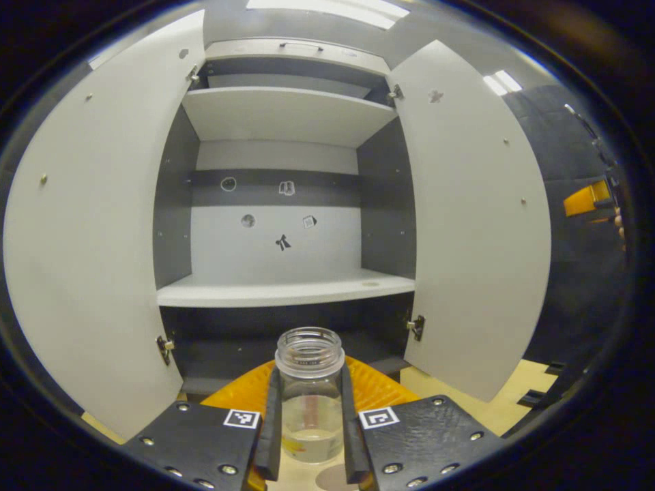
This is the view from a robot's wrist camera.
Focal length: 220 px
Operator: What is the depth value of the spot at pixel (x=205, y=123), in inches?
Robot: It's roughly 17.3 in from the lens.
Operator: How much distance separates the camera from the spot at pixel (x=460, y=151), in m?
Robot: It's about 0.306 m away.
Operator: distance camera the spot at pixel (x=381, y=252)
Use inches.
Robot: Somewhere near 24.1 in.
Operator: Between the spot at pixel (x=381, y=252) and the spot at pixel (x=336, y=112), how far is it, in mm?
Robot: Roughly 455 mm in a straight line.
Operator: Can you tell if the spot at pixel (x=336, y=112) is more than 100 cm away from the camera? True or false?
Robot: false
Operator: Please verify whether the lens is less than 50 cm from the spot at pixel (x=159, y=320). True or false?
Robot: true
